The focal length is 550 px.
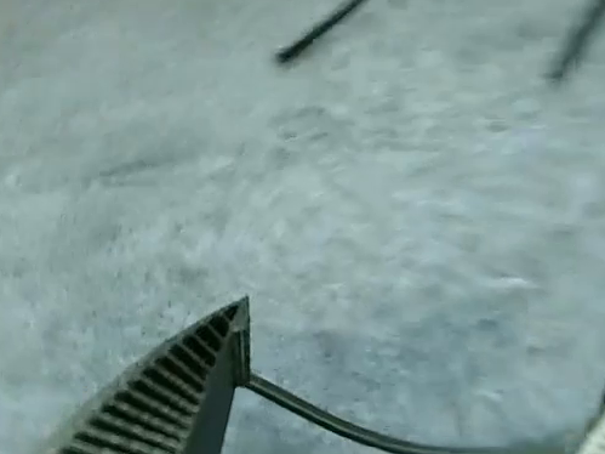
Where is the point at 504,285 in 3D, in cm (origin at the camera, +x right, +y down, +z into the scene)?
(5.5, 1.6, 15.4)

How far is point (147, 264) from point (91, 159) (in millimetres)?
55

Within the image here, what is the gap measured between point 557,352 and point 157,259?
12.6cm

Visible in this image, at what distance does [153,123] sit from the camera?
210mm

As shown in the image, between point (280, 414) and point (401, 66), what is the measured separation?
11.9cm

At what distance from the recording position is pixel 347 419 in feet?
0.506

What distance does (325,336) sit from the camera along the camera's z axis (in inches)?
6.42

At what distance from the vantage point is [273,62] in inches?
8.03

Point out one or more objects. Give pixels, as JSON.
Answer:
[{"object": "thin black cord", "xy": [370, 433]}]

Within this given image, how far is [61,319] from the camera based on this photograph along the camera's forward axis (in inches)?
7.56

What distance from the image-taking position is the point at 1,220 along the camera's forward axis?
0.710ft

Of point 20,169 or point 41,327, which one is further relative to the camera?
point 20,169

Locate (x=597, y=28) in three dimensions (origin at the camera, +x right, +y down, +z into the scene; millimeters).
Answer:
(90, -60, 173)

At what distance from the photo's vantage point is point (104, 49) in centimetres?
23.3

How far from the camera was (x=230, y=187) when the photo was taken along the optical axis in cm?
19.1

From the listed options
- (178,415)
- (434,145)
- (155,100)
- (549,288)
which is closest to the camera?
(178,415)

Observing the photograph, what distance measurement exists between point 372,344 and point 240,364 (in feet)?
0.168

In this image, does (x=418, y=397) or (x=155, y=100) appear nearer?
(x=418, y=397)
